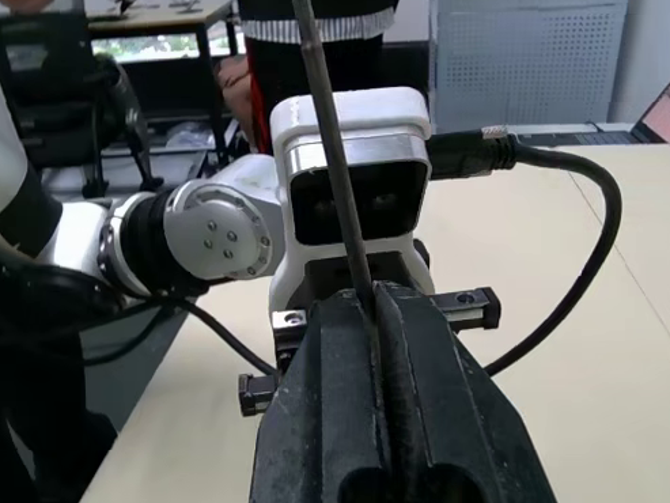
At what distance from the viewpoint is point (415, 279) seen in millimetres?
187

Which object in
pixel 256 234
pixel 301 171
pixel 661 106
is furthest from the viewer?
pixel 661 106

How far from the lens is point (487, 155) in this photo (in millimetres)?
177

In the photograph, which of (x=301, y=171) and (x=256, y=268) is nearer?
(x=301, y=171)

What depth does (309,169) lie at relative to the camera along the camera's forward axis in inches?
5.99

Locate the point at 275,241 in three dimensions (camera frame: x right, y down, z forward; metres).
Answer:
(-0.032, -0.005, 0.284)

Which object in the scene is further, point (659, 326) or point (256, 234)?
point (659, 326)

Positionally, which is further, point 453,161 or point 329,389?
point 453,161

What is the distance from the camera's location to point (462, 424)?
0.205 feet

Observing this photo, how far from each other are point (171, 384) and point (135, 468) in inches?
2.74

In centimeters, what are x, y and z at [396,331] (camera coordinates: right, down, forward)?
(0.9, 1.2, 7.7)

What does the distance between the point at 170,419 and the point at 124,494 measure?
0.06m

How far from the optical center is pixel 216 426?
1.160 ft

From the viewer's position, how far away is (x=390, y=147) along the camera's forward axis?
0.518 ft

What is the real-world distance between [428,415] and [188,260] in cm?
25.6

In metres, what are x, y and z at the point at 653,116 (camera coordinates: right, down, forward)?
(0.714, -0.303, 1.212)

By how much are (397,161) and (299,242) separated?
40 mm

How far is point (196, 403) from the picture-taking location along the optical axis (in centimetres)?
37.0

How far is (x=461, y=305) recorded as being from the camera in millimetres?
172

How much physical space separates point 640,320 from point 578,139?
2.686 feet

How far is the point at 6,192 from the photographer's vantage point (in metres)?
0.29

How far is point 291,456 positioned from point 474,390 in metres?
0.02

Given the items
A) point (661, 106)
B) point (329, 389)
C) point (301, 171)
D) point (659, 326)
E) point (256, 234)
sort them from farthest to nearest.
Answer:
point (661, 106), point (659, 326), point (256, 234), point (301, 171), point (329, 389)
